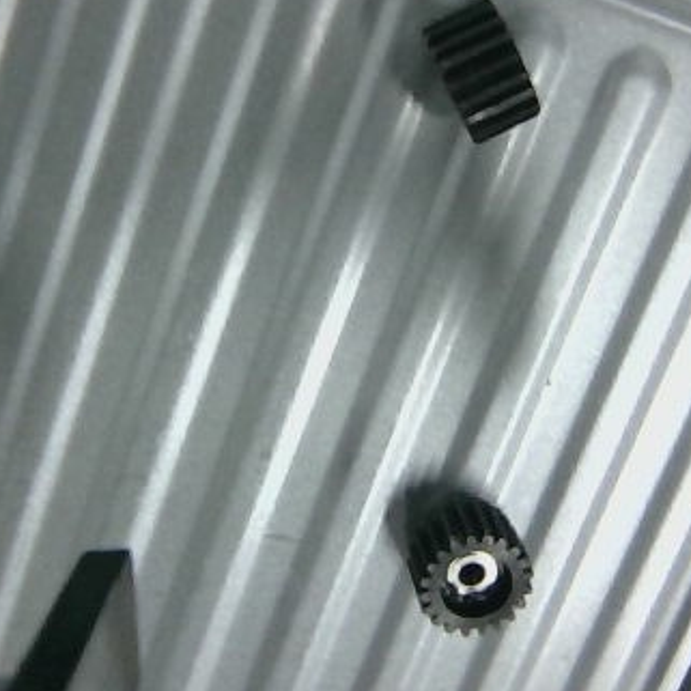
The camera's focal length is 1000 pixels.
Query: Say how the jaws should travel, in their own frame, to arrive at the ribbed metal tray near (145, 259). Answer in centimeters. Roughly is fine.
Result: left 5 cm, up 5 cm, forward 2 cm
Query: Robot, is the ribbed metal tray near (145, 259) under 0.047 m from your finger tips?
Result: no
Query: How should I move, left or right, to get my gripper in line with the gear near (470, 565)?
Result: right
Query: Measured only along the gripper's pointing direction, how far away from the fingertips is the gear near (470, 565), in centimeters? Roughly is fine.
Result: 2 cm
